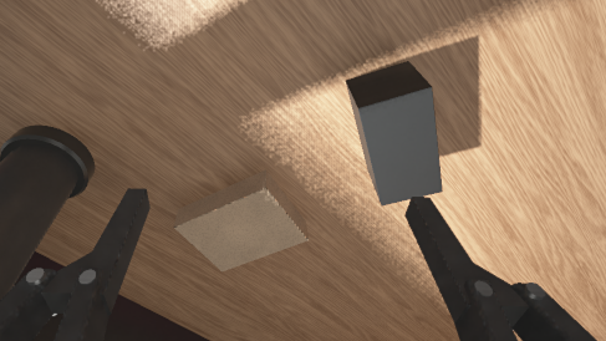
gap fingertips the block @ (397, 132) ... 18.6 cm.
